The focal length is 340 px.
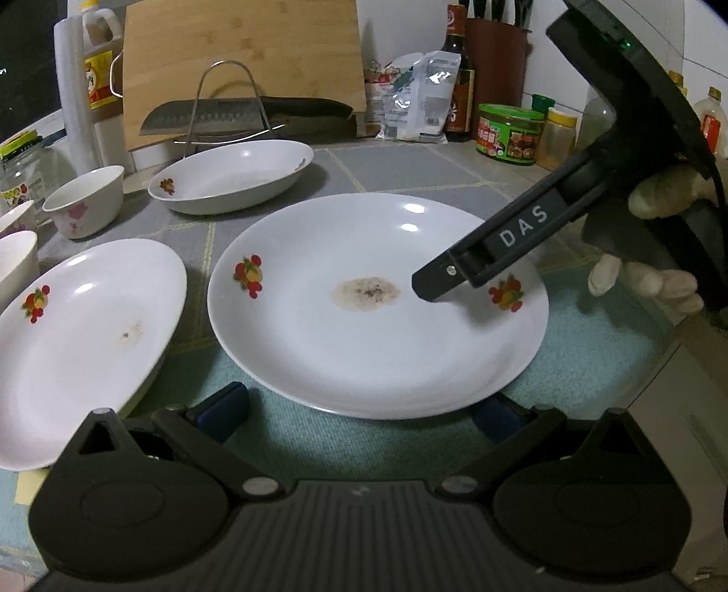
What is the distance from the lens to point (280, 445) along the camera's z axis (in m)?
0.142

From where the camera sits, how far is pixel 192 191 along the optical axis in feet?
1.151

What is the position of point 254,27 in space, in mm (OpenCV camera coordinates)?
(-155, -404, 352)

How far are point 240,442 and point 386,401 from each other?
0.230 ft

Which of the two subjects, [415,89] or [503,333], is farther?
[415,89]

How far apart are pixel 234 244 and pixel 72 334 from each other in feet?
0.482

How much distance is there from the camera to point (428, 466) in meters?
0.136

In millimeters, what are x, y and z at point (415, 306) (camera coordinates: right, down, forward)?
(33, 1, 203)

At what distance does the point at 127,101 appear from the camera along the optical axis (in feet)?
1.109

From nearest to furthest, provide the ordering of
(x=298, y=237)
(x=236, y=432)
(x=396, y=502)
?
(x=396, y=502)
(x=236, y=432)
(x=298, y=237)

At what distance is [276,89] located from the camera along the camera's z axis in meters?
0.407

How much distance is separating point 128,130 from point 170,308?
385 millimetres

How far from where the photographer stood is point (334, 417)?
0.154m

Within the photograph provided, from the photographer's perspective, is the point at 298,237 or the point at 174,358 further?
the point at 298,237

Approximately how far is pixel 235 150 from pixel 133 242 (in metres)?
0.233

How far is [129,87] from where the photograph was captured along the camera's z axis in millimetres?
329

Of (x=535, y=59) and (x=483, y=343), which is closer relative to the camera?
(x=483, y=343)

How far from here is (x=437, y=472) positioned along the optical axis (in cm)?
13.3

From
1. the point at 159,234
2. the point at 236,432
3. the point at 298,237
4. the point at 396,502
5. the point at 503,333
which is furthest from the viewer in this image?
the point at 159,234

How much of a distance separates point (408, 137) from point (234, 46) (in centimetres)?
30.6

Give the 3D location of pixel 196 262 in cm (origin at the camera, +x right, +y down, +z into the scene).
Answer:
(-13.4, -3.5, 25.4)

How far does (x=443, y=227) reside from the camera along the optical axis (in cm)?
23.7

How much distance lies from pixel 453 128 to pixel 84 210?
54.1 centimetres
